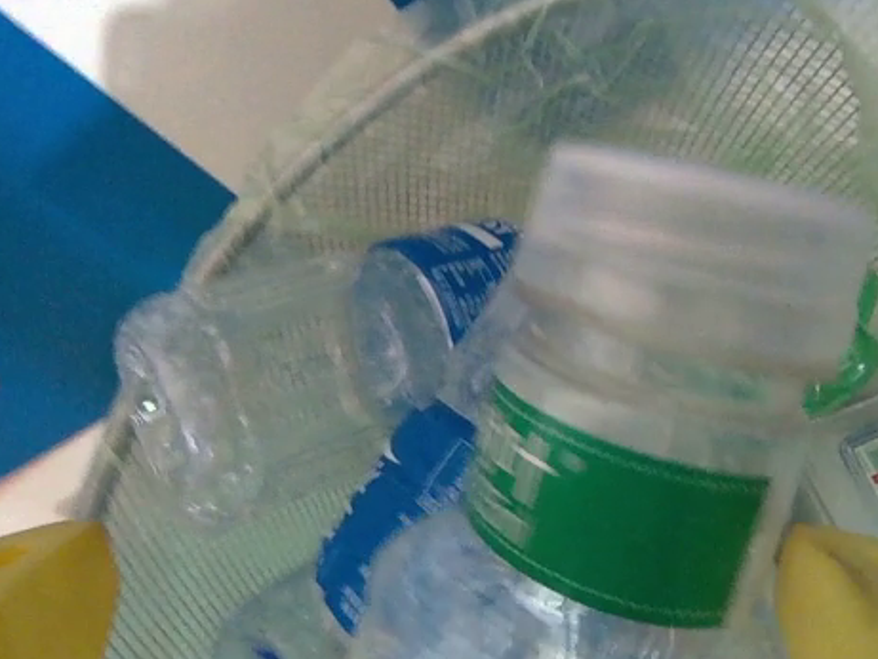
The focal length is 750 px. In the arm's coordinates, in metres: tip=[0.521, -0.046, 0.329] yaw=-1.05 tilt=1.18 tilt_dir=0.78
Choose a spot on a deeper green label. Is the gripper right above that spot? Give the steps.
Deeper green label: at (640, 536)
Where the gripper would land: (528, 600)
Error right in the image ≈ 0.017 m
Error up in the image ≈ 0.008 m
Image right, in the arm's axes = (cos(yaw), sin(yaw)) = (cos(-1.05), sin(-1.05)) = (0.498, -0.867)
Image up, in the arm's axes = (-sin(yaw), cos(yaw)) = (0.867, 0.498)
Move = error right × image right + error up × image up = 0.017 × (0.498, -0.867) + 0.008 × (0.867, 0.498) = (0.015, -0.011) m
Goal = tip + move = (0.521, -0.046) + (0.015, -0.011) = (0.536, -0.057) m
Length of the move = √(0.015² + (-0.011)²) = 0.019 m
Lined up (within 0.02 m)? 0.019 < 0.02, so yes
